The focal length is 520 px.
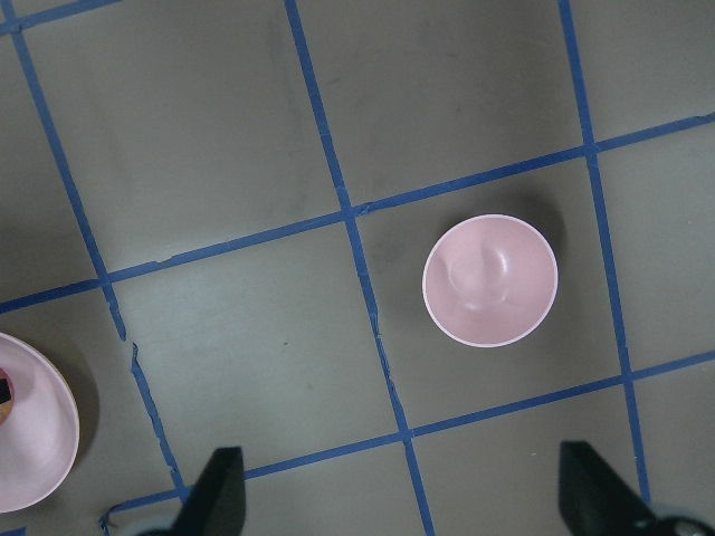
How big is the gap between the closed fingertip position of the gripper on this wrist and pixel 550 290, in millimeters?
345

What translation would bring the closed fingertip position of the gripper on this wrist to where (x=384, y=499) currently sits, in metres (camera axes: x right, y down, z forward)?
(0.016, 0.190, 0.399)

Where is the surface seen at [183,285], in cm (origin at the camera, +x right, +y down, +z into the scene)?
(-17.1, 1.5, 50.6)

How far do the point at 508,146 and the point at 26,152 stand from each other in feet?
1.47

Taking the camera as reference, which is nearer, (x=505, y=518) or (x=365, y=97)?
(x=365, y=97)

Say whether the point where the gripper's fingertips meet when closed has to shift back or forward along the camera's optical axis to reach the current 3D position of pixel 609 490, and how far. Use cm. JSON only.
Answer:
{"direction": "back", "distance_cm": 4.2}

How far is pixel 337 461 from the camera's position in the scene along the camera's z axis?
54.9cm

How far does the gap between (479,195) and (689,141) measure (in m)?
0.20

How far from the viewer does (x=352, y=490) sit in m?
0.56

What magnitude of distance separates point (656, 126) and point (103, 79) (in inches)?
20.17

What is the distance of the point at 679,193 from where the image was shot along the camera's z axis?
0.50 metres

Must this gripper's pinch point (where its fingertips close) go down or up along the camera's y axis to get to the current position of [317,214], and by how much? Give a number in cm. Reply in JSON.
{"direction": "up", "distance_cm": 11.0}

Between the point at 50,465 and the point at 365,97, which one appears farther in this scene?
the point at 50,465

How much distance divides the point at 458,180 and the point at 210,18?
0.27 metres

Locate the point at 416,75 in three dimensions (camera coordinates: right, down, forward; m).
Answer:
(0.052, -0.177, 0.473)

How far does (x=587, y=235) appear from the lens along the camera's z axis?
0.51 meters

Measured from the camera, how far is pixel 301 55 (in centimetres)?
46.7

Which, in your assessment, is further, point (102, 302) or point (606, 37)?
point (102, 302)

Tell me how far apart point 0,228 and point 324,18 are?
1.185ft

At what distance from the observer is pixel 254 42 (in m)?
0.46

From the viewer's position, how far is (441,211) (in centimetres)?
50.0

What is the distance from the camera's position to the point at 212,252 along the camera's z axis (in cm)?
50.0

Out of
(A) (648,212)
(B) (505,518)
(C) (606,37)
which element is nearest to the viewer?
(C) (606,37)

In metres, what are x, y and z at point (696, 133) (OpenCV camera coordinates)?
(0.320, -0.129, 0.490)

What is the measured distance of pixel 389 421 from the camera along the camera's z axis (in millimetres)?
541

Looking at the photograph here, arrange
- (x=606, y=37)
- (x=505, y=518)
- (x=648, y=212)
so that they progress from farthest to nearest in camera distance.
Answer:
1. (x=505, y=518)
2. (x=648, y=212)
3. (x=606, y=37)

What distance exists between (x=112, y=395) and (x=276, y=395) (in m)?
0.17
